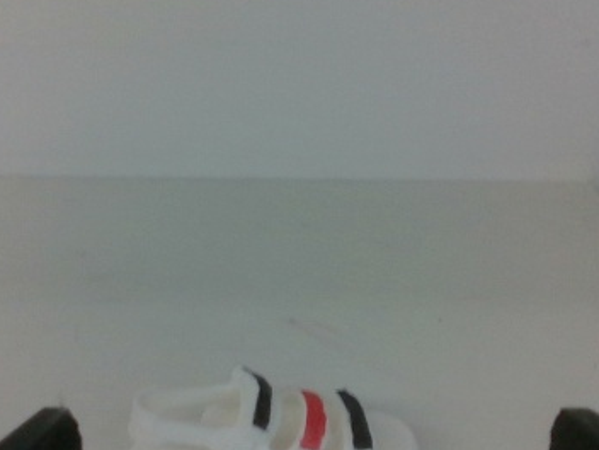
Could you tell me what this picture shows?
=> A white shoe with black and red stripes lies on a plain pale surface, partly cut off at the bottom, with dark gripper tips in the lower corners.
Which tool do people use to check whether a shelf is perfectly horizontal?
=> A spirit level
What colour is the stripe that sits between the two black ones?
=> Red
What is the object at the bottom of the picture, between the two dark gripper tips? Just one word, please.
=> Shoe
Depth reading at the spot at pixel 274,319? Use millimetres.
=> 461mm
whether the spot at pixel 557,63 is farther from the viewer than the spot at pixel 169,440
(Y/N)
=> Y
